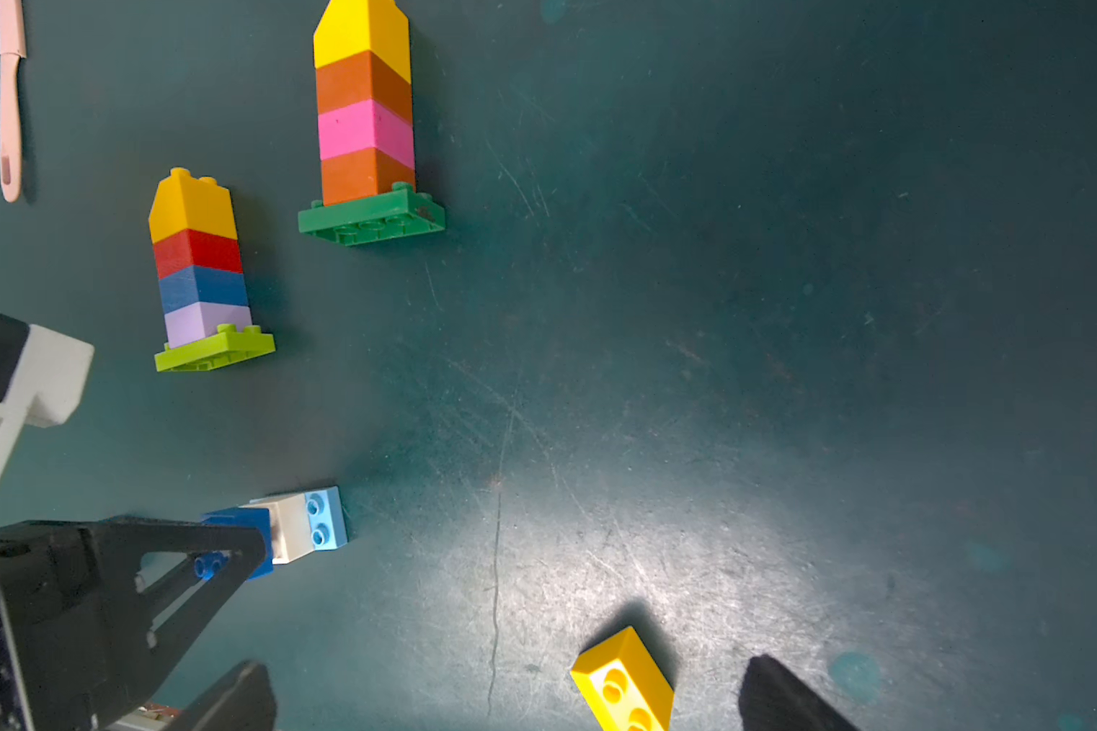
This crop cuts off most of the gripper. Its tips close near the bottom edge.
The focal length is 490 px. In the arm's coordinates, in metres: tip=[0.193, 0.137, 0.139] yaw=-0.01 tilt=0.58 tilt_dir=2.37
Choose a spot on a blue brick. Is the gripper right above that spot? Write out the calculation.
Blue brick: pixel (323, 500)
Where the gripper would land: (626, 519)
Error right in the picture ≈ -0.163 m
Error up in the picture ≈ -0.008 m (as if seen from straight overhead; perspective puts the point's pixel above the landing spot)
Picture right, in the arm's axes = (cos(yaw), sin(yaw)) = (cos(-0.01), sin(-0.01)) = (1.000, -0.010)
Picture up, in the arm's axes = (-sin(yaw), cos(yaw)) = (0.010, 1.000)
Move = error right × picture right + error up × picture up = -0.163 × (1.000, -0.010) + (-0.008) × (0.010, 1.000) = (-0.163, -0.006) m
New position = tip + move = (0.193, 0.137) + (-0.163, -0.006) = (0.030, 0.131) m
Distance to move = √((-0.163)² + (-0.006)²) = 0.163 m
Lined up (within 0.02 m)? 0.163 ≥ 0.02, so no
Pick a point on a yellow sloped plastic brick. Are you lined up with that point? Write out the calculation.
Yellow sloped plastic brick: pixel (367, 25)
Where the gripper would land: (626, 519)
Error right in the picture ≈ -0.110 m
Error up in the picture ≈ 0.200 m
Picture right, in the arm's axes = (cos(yaw), sin(yaw)) = (cos(-0.01), sin(-0.01)) = (1.000, -0.010)
Picture up, in the arm's axes = (-sin(yaw), cos(yaw)) = (0.010, 1.000)
Move = error right × picture right + error up × picture up = -0.110 × (1.000, -0.010) + 0.200 × (0.010, 1.000) = (-0.108, 0.201) m
New position = tip + move = (0.193, 0.137) + (-0.108, 0.201) = (0.085, 0.338) m
Distance to move = √((-0.108)² + 0.201²) = 0.228 m
Lined up (within 0.02 m)? 0.228 ≥ 0.02, so no
